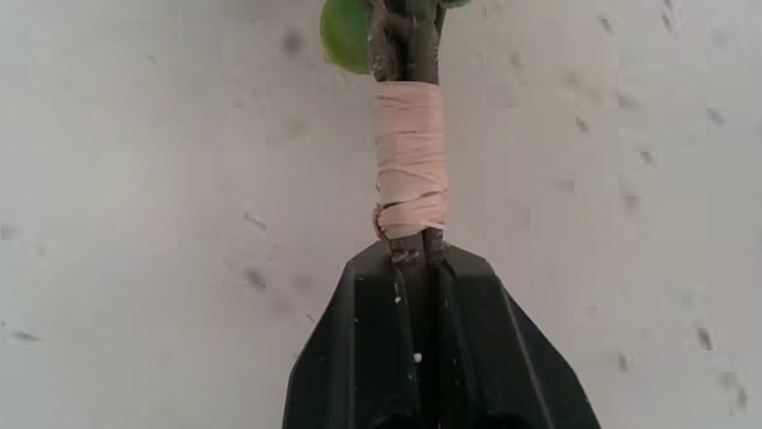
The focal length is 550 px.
In the real scene, the pink tape wrap at (409,156) and the bouquet stems at (398,13) are separated by 2.5 cm, point to point.
The width across the pink tape wrap at (409,156) works out to 1.1 cm.
The longest measurement of the pink tape wrap at (409,156) is around 2.6 cm.
The depth at the pink tape wrap at (409,156) is 9.3 cm.
